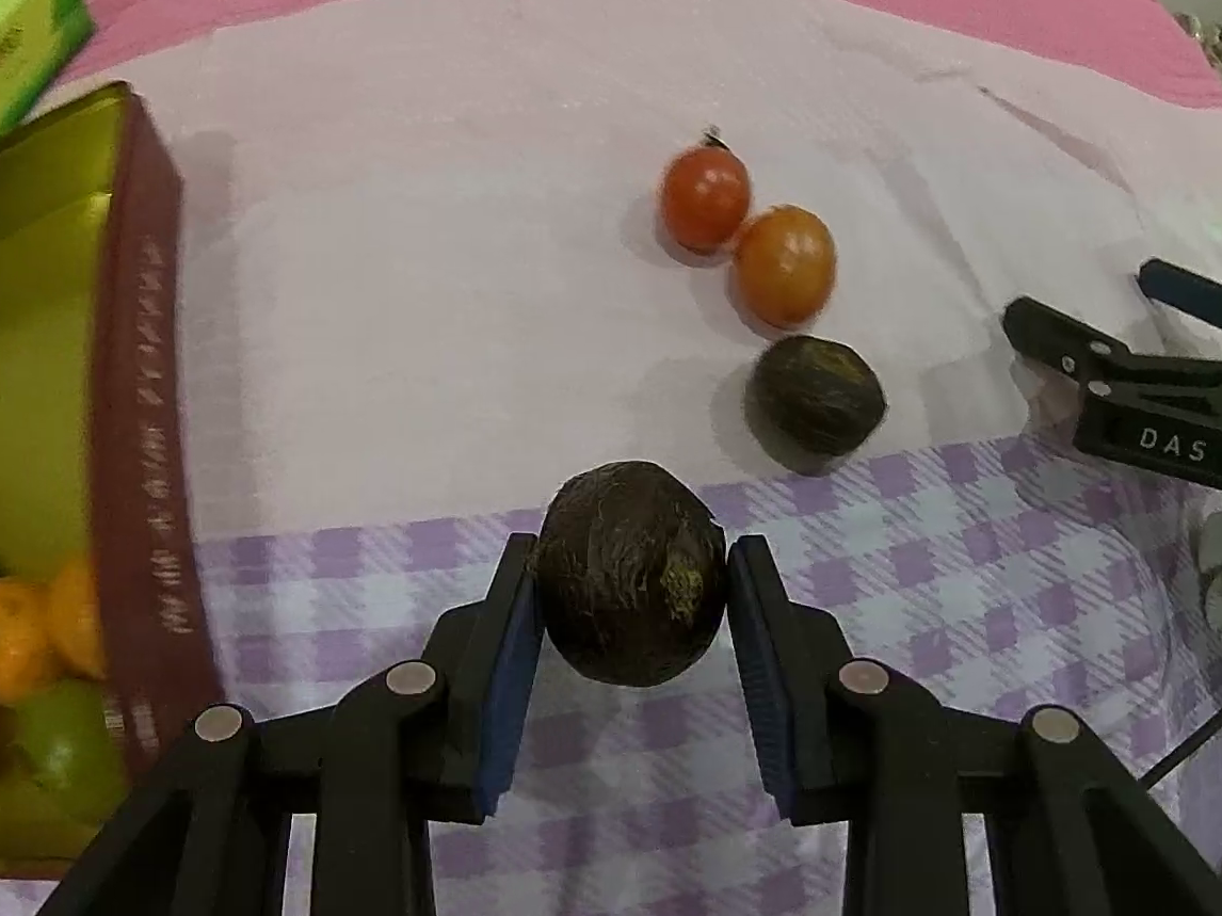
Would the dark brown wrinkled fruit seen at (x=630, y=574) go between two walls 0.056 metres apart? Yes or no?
yes
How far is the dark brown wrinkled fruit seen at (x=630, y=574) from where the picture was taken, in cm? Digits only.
10.0
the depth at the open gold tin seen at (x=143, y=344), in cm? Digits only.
14.3
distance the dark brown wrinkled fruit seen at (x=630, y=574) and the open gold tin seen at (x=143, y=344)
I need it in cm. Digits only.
14.8
